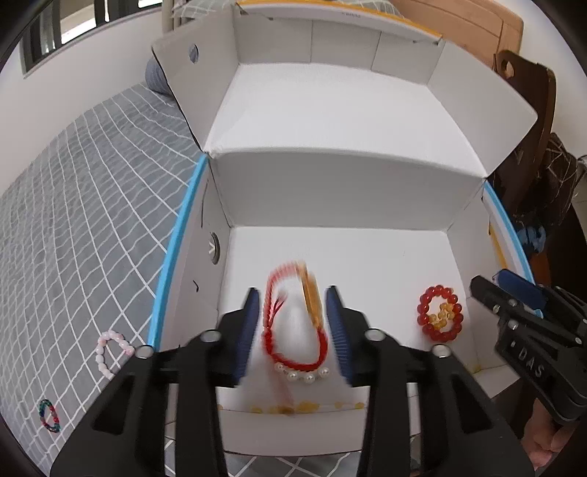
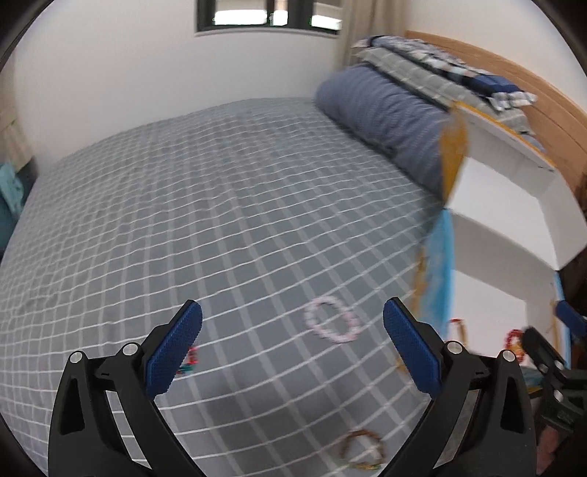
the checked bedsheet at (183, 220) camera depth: 44.1 centimeters
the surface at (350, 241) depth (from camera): 40.9 centimeters
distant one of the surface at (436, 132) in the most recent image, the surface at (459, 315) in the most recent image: the surface at (436, 132) in the most recent image
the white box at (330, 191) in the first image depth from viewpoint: 23.8 centimeters
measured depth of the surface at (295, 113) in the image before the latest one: 21.5 centimeters
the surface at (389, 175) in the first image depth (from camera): 21.6 centimeters
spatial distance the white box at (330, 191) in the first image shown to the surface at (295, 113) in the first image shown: 9.4 centimeters
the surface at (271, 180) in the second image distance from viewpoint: 56.2 centimeters
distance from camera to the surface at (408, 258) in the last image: 38.1 centimeters
